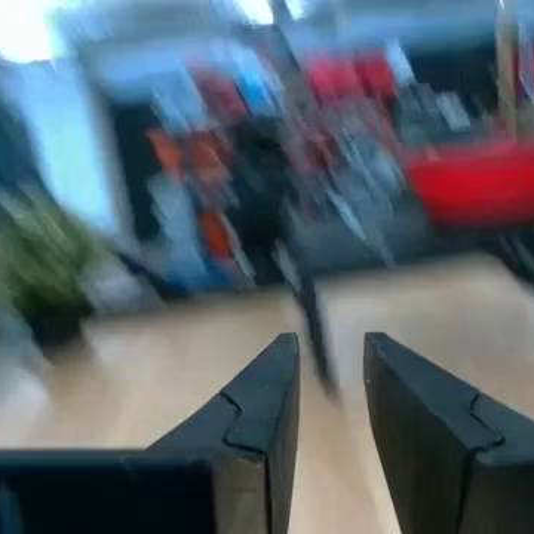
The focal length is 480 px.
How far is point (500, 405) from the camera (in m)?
0.07
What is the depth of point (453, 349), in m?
0.50
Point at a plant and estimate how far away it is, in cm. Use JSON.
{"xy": [37, 249], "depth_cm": 58.5}
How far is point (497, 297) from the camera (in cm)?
60.6
